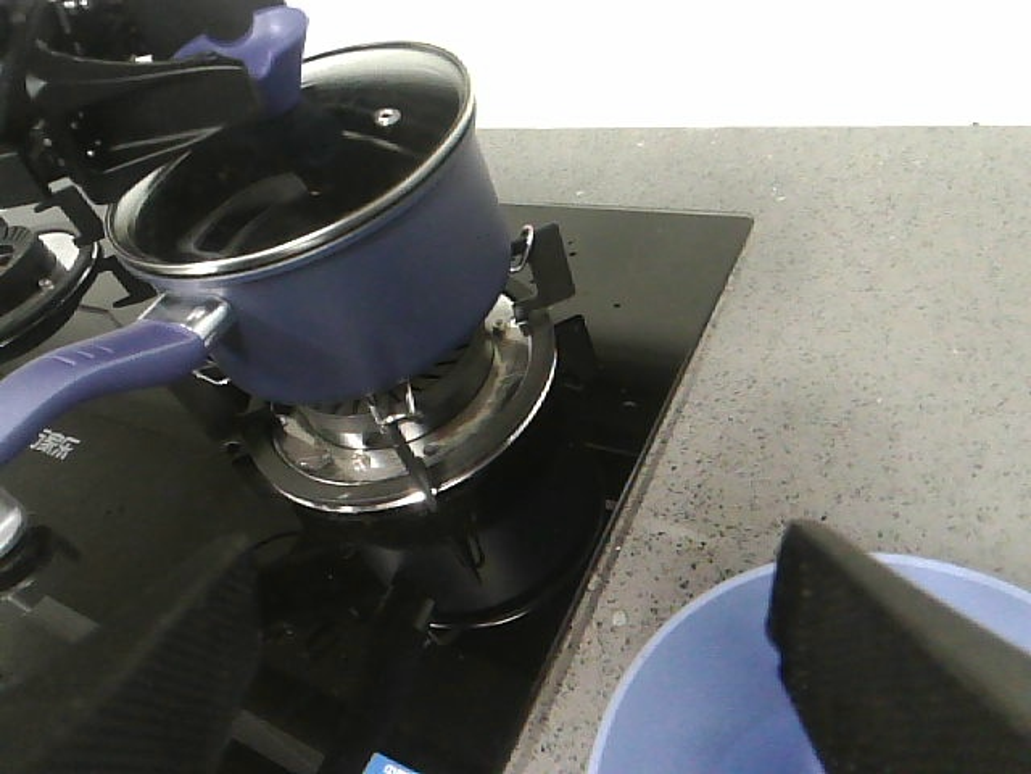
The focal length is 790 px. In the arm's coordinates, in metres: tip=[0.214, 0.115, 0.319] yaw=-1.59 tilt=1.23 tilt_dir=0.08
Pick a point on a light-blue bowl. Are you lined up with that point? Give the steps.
Light-blue bowl: at (741, 694)
Going straight down, the gripper lands: below the image
Offset right in the image ~ 0.027 m
Offset up in the image ~ 0.054 m
Image right, in the arm's axes = (cos(yaw), sin(yaw)) = (cos(-1.59), sin(-1.59)) = (-0.019, -1.000)
Image up, in the arm's axes = (-sin(yaw), cos(yaw)) = (1.000, -0.019)
Move = offset right * image right + offset up * image up = 0.027 * (-0.019, -1.000) + 0.054 * (1.000, -0.019) = (0.053, -0.028) m
Target = tip + move = (0.214, 0.115) + (0.053, -0.028) = (0.267, 0.087) m
Length of the move = sqrt(0.053**2 + (-0.028)**2) = 0.060 m
Lined up (within 0.02 m)? 0.060 >= 0.02, so no
